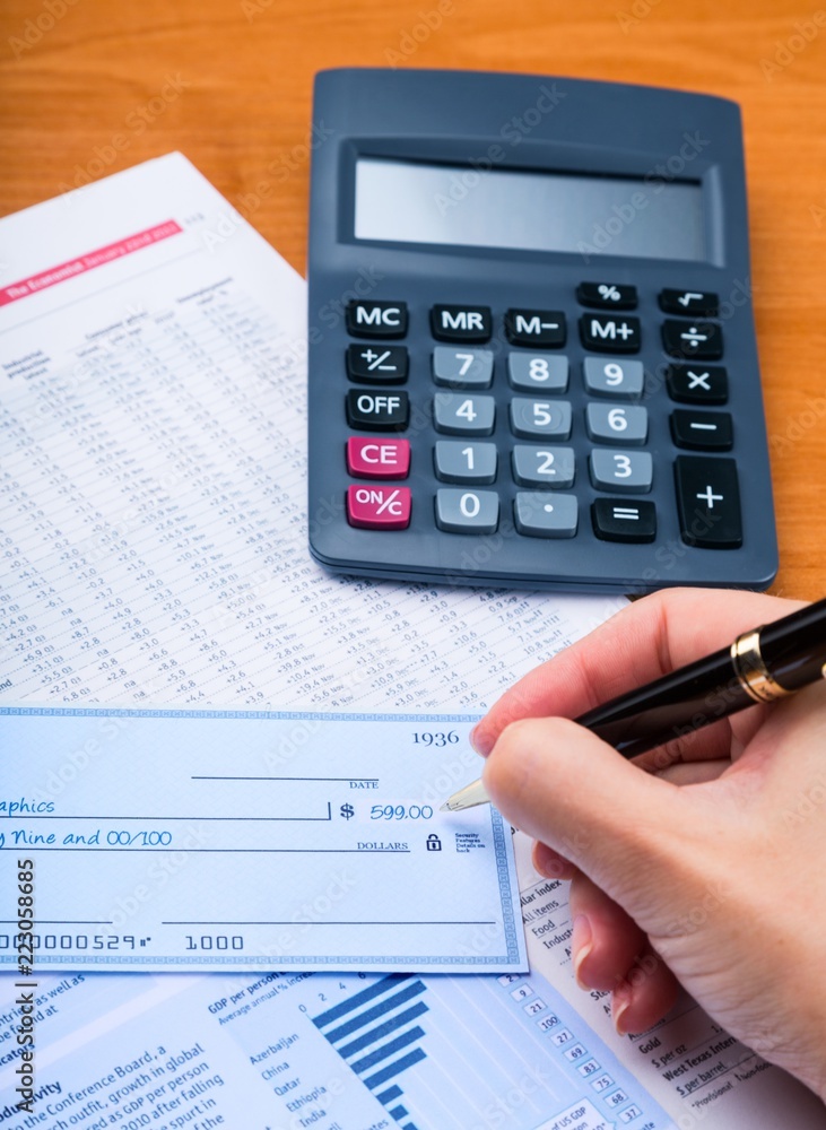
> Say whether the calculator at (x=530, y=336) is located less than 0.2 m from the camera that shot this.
no
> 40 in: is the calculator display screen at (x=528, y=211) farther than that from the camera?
no
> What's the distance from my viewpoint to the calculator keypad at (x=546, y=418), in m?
I'd say 0.406 m.
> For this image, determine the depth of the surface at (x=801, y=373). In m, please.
That's 0.439 m.
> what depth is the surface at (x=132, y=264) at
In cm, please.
43.4 cm.
